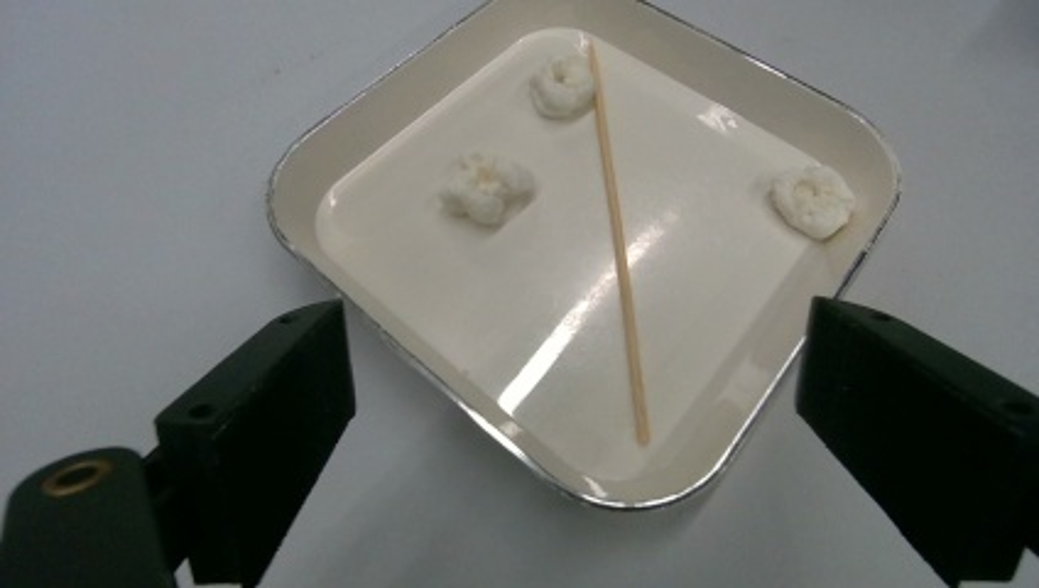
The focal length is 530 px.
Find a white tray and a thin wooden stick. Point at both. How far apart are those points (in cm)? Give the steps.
White tray: pixel (491, 300), depth ≈ 15.8 cm
Thin wooden stick: pixel (594, 57), depth ≈ 20.2 cm
Gap in the image plane ≈ 9.9 cm
Depth gap = 20.2 − 15.8 = 4.4 cm
Straight-line distance = √(gap in the image plane² + depth gap²) = √(9.9² + 4.4²) = 10.8 cm
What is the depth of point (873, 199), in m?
0.16
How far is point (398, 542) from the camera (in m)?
0.13
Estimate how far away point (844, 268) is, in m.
0.15
